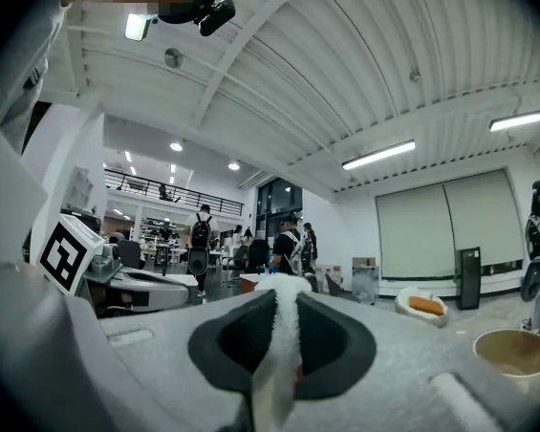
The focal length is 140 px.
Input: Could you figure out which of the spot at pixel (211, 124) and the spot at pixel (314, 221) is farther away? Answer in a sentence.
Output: In this photo, of the spot at pixel (211, 124) and the spot at pixel (314, 221), the more distant one is the spot at pixel (314, 221).
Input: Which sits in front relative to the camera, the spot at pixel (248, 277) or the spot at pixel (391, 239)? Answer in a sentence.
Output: Of the spot at pixel (248, 277) and the spot at pixel (391, 239), the one in front from the camera's view is the spot at pixel (248, 277).
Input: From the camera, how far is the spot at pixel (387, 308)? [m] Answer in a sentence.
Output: Relative to the camera, the spot at pixel (387, 308) sits at a depth of 2.02 meters.
